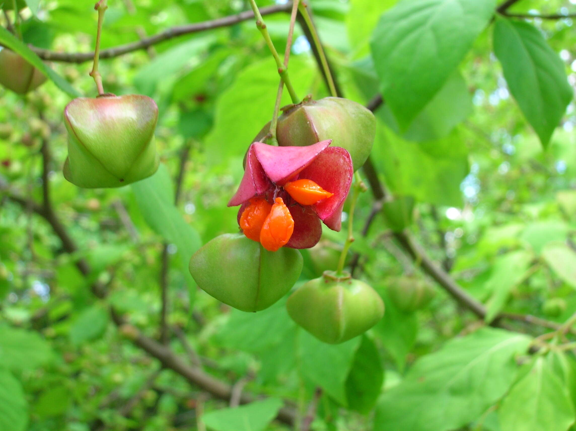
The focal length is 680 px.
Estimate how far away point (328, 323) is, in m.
0.093
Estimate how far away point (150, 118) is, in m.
0.083
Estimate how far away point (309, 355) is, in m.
0.143
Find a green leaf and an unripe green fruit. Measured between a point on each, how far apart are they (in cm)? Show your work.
Green leaf: at (167, 218), depth: about 10.8 cm
Unripe green fruit: at (327, 126), depth: about 8.0 cm
Gap across the image: about 2.6 cm
Depth gap = 10.8 - 8.0 = 2.8 cm
Total distance = sqrt(gap across the image^2 + depth gap^2) = sqrt(2.6^2 + 2.8^2) = 3.8 cm
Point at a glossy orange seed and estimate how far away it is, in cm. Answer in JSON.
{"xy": [277, 227], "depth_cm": 7.3}
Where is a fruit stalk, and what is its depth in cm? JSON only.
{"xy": [351, 221], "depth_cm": 9.8}
